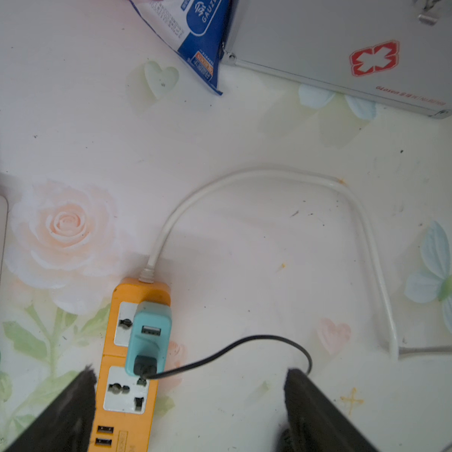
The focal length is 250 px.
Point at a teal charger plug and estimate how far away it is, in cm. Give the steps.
Location: (150, 327)
Endpoints: (130, 337), (168, 343)
Size in the image = sqrt((168 - 130)^2 + (343 - 337)^2) = 38 px
Actual size ≈ 2.6 cm
Distance = focal length * actual size / size in the image = 250 * 2.6 / 38 = 17.1 cm
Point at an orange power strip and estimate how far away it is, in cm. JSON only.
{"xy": [125, 394], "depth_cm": 21.1}
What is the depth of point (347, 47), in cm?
21.3
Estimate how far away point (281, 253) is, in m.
0.258
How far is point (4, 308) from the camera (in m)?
0.230
